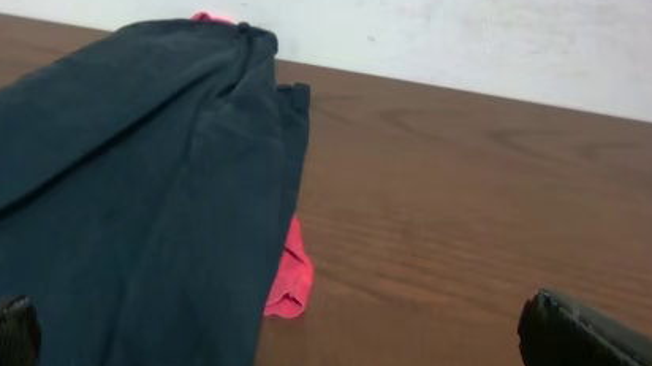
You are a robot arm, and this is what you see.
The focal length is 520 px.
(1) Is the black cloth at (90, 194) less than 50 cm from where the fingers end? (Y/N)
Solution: Y
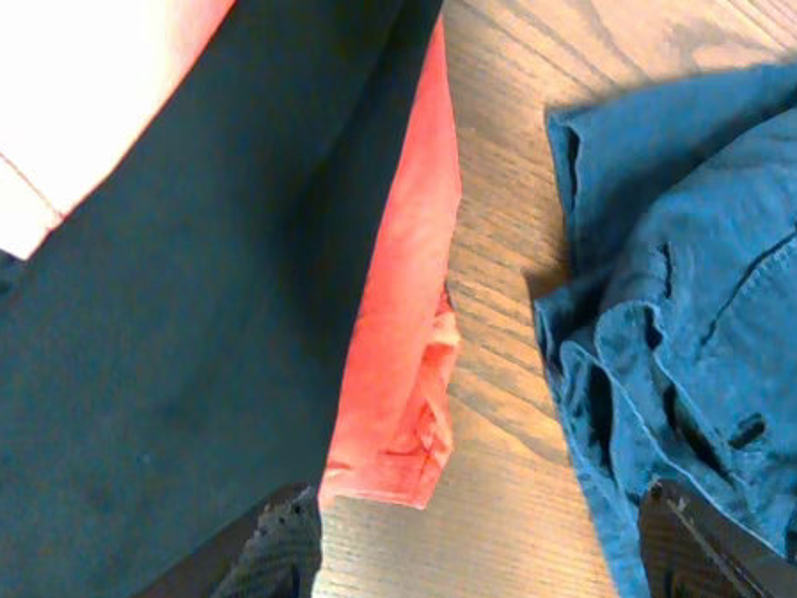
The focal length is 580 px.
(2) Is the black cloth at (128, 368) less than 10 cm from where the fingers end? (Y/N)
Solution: N
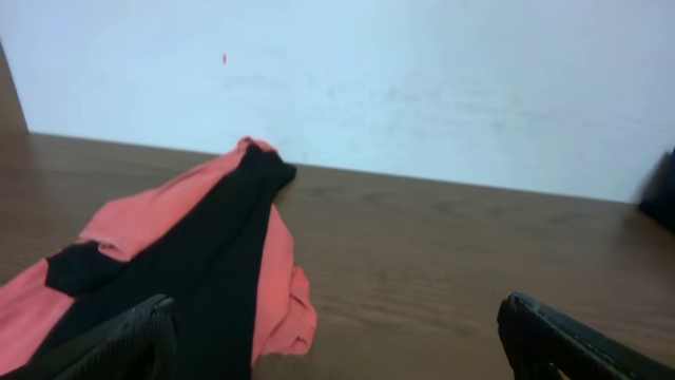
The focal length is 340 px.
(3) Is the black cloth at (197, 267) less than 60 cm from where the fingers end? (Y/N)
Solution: Y
